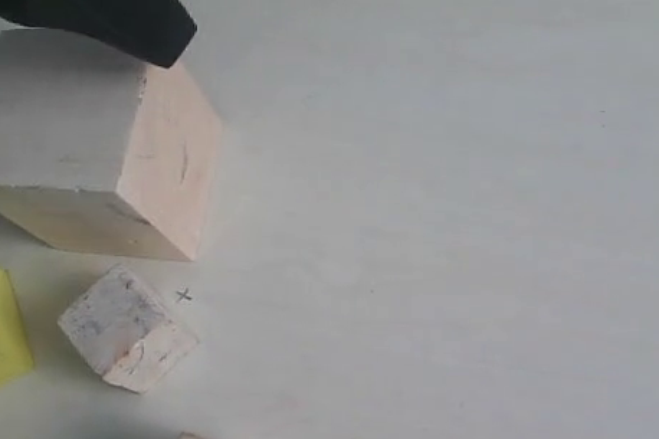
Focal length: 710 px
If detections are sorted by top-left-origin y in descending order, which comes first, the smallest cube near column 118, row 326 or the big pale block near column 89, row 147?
the smallest cube
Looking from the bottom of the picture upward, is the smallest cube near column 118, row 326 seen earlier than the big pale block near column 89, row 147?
yes
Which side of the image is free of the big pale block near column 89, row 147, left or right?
right
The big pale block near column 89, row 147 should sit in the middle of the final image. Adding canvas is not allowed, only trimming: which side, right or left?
right
